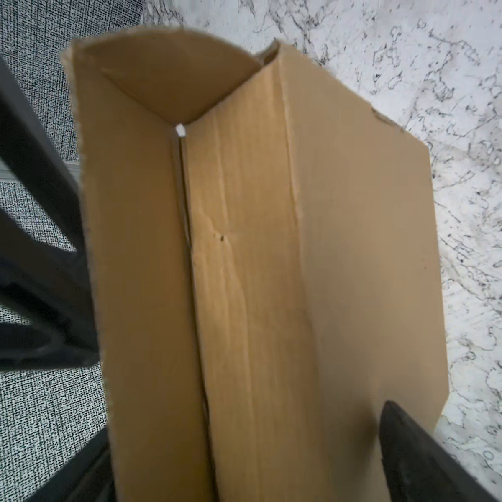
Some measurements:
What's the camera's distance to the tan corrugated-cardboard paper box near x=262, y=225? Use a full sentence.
Looking through the camera, the tan corrugated-cardboard paper box is about 3.0in away.
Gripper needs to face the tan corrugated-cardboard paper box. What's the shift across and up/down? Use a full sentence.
To point right at the tan corrugated-cardboard paper box, I need to shift 0.1in right and 2.4in up.
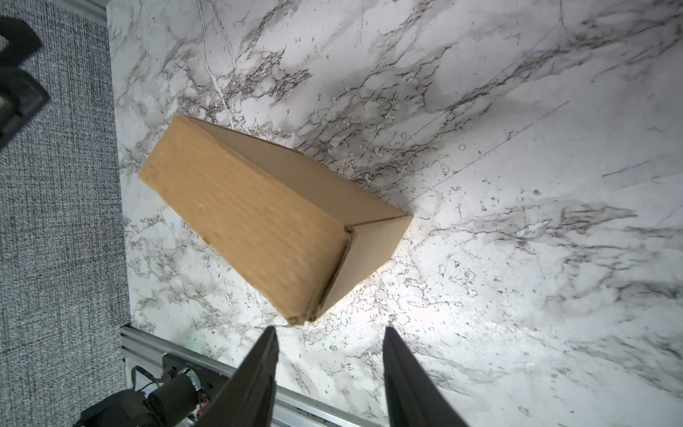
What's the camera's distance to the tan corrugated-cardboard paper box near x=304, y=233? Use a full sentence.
Looking through the camera, the tan corrugated-cardboard paper box is about 4.4in away.
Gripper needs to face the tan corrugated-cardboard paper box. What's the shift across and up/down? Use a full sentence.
To point right at the tan corrugated-cardboard paper box, I need to shift 0.6in left and 1.1in up.
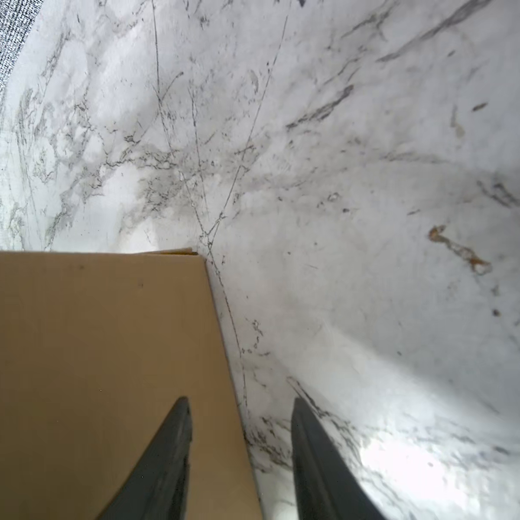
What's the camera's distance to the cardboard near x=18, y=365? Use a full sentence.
Looking through the camera, the cardboard is about 3.7in away.
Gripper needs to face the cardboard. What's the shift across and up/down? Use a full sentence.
To point right at the cardboard, I need to shift 2.9in left and 0.6in up.
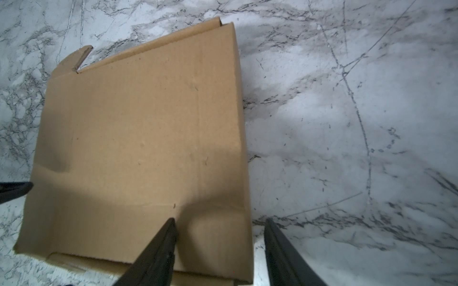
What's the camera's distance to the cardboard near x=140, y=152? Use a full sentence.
Looking through the camera, the cardboard is about 4.6in away.
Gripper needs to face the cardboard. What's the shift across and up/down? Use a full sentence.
To point right at the cardboard, I need to shift 2.4in left and 1.1in up.
